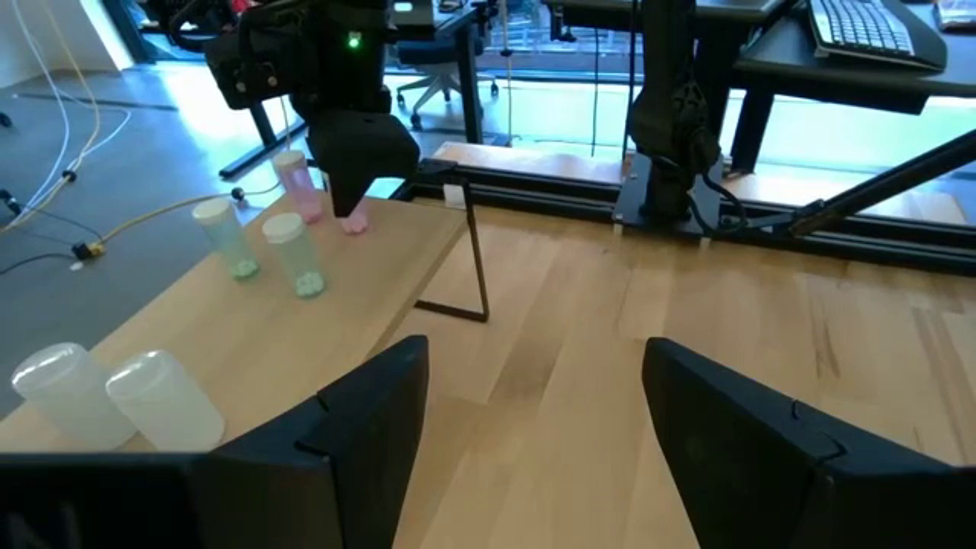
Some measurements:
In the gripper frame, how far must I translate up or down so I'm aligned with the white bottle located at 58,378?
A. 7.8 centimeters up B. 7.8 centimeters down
B. 7.8 centimeters down

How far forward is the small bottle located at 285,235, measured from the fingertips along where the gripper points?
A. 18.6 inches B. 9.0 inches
B. 9.0 inches

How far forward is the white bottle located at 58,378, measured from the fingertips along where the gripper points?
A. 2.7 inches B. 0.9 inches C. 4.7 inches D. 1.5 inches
C. 4.7 inches

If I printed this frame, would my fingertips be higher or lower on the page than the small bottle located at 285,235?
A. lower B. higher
A. lower

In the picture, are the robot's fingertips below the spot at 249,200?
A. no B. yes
B. yes

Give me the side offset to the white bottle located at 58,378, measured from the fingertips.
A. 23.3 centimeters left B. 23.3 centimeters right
A. 23.3 centimeters left

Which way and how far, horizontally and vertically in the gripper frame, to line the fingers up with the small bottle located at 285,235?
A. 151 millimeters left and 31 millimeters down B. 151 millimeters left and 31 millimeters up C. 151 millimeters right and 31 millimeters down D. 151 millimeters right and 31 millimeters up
A. 151 millimeters left and 31 millimeters down

